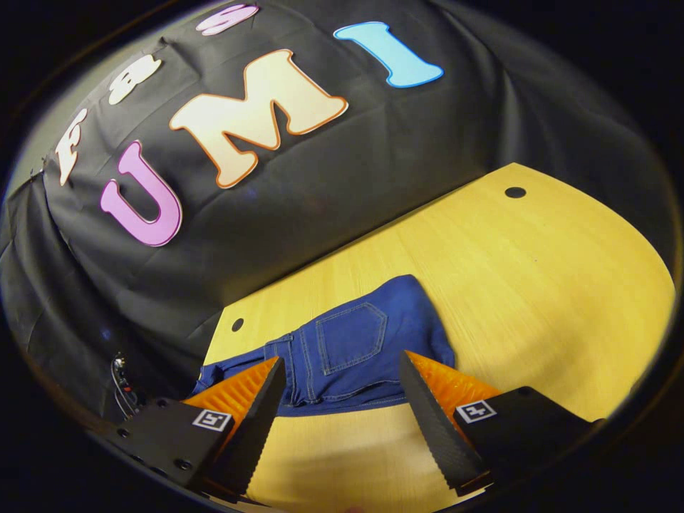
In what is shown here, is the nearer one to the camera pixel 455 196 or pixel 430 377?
pixel 430 377

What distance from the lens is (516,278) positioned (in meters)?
0.299

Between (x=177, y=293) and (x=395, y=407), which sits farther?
(x=177, y=293)

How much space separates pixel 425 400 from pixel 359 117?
1.865 feet

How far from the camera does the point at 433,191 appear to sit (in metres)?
0.571

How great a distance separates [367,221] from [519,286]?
41.8 cm

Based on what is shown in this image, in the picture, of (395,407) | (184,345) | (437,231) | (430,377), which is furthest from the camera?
(184,345)

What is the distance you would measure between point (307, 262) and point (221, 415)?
0.614 m

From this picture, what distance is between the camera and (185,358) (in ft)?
2.807

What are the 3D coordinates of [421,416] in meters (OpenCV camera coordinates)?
(0.041, 0.093, 0.085)

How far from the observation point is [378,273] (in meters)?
0.502

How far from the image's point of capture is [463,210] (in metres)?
0.498

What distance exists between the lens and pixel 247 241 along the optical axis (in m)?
0.589

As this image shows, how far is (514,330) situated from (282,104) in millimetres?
658

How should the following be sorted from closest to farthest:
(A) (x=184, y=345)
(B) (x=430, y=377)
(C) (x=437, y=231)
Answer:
1. (B) (x=430, y=377)
2. (C) (x=437, y=231)
3. (A) (x=184, y=345)

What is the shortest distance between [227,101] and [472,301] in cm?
69.3

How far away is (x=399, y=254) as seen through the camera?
510 millimetres

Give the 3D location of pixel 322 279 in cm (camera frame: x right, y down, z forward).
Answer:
(-5.1, 6.9, 59.6)

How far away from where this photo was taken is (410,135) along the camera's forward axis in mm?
470

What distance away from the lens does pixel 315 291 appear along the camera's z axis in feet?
1.885

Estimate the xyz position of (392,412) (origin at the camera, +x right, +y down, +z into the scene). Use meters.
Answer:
(0.074, 0.252, 0.251)

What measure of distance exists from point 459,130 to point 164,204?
822 mm
